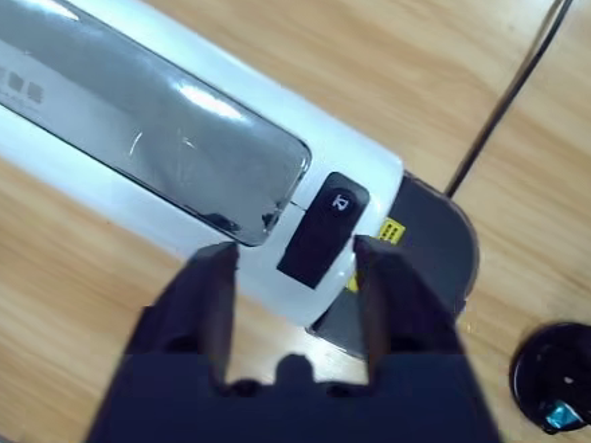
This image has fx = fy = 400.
**For this image, determine the depth of the black button at column 323, row 228. Answer in cm. Tell me briefly.**
Somewhere near 16.6 cm.

**What depth would a depth sensor at the camera report for the machine at column 122, row 100 (cm)? Answer in a sentence.**
It's 16.7 cm away.

**Estimate the true distance between the black button at column 323, row 228 and the machine at column 122, row 100. Answer in cm. Answer in a sentence.**
I get 9.6 cm.

